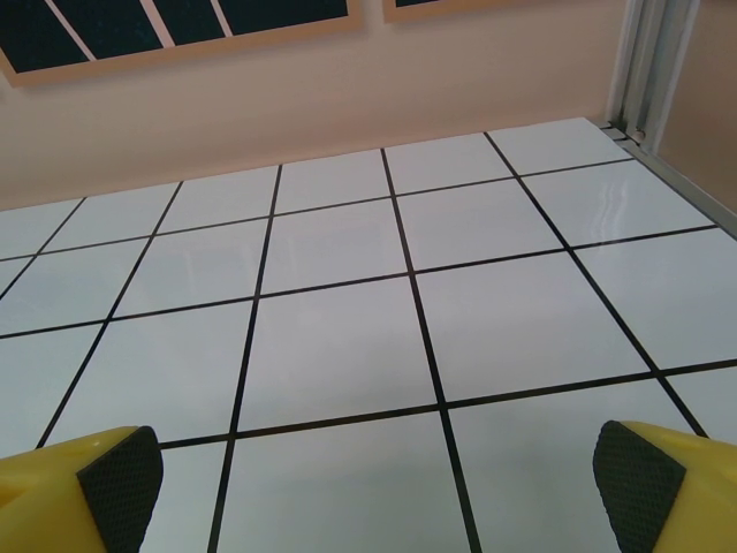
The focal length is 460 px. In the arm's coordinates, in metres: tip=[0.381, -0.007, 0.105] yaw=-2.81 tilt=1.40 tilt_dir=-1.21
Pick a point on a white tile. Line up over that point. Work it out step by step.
White tile: at (366, 486)
Going straight down, the gripper lands: below the picture
Error right in the picture ~ -0.018 m
Error up in the picture ~ 0.046 m
Picture right, in the arm's axes = (cos(yaw), sin(yaw)) = (cos(-2.81), sin(-2.81)) = (-0.946, -0.326)
Picture up, in the arm's axes = (-sin(yaw), cos(yaw)) = (0.326, -0.946)
Move = error right * picture right + error up * picture up = -0.018 * (-0.946, -0.326) + 0.046 * (0.326, -0.946) = (0.032, -0.038) m
Goal = tip + move = (0.381, -0.007) + (0.032, -0.038) = (0.413, -0.045) m
Distance to move = sqrt(0.032**2 + (-0.038)**2) = 0.050 m
Lined up already (within 0.02 m)? 0.050 >= 0.02, so no
